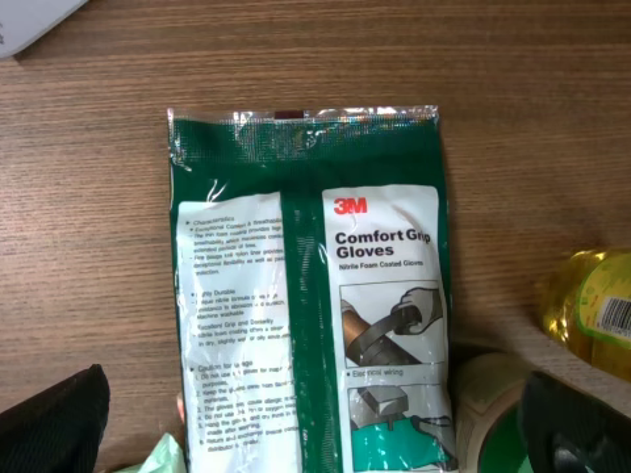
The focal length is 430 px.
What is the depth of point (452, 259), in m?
0.232
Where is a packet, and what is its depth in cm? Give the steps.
Location: (308, 210)
Opposite edges: (176, 295), (448, 284)
Size in the image = sqrt((448 - 176)^2 + (295 - 284)^2) = 272 px
True size ≈ 13.1 cm
Depth = focal length * true size / size in the image = 430 * 13.1 / 272 = 20.7 cm
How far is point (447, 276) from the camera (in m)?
0.214
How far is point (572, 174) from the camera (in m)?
0.236
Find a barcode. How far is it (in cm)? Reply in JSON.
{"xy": [629, 317], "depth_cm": 17.6}
